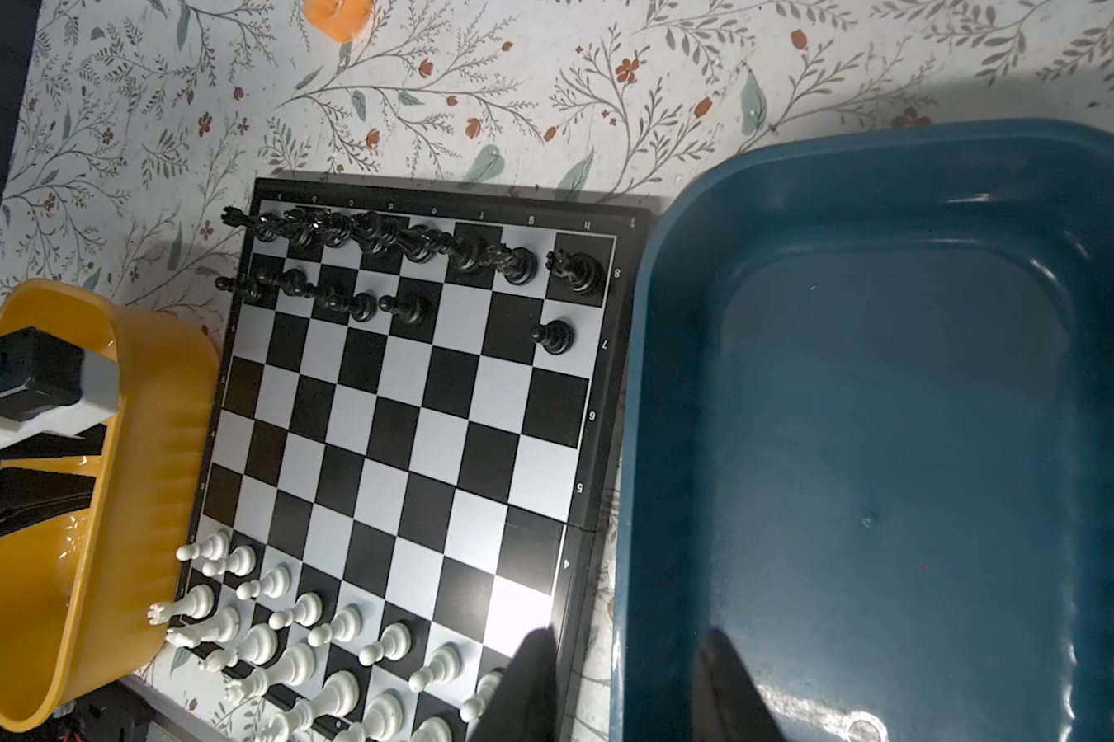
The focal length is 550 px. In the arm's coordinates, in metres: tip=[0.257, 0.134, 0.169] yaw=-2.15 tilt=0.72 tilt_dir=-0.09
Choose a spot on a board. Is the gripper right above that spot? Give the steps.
Board: pixel (413, 420)
Where the gripper would land: (758, 524)
Gap right in the picture ≈ -0.177 m
Gap up in the picture ≈ 0.043 m
Picture right, in the arm's axes = (cos(yaw), sin(yaw)) = (cos(-2.15), sin(-2.15)) = (-0.547, -0.837)
Picture up, in the arm's axes = (-sin(yaw), cos(yaw)) = (0.837, -0.547)
Move = gap right * picture right + gap up * picture up = -0.177 * (-0.547, -0.837) + 0.043 * (0.837, -0.547) = (0.133, 0.125) m
Target = tip + move = (0.257, 0.134) + (0.133, 0.125) = (0.390, 0.259) m
Length of the move = sqrt(0.133^2 + 0.125^2) = 0.183 m
Lined up (within 0.02 m)? 0.183 >= 0.02, so no
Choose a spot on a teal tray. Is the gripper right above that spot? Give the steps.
Teal tray: pixel (933, 462)
Where the gripper would land: (758, 524)
Gap right in the picture ≈ 0.068 m
Gap up in the picture ≈ 0.025 m
Picture right, in the arm's axes = (cos(yaw), sin(yaw)) = (cos(-2.15), sin(-2.15)) = (-0.547, -0.837)
Picture up, in the arm's axes = (-sin(yaw), cos(yaw)) = (0.837, -0.547)
Move = gap right * picture right + gap up * picture up = 0.068 * (-0.547, -0.837) + 0.025 * (0.837, -0.547) = (-0.016, -0.071) m
Target = tip + move = (0.257, 0.134) + (-0.016, -0.071) = (0.241, 0.063) m
Length of the move = sqrt((-0.016)^2 + (-0.071)^2) = 0.073 m
Lined up (within 0.02 m)? 0.073 >= 0.02, so no
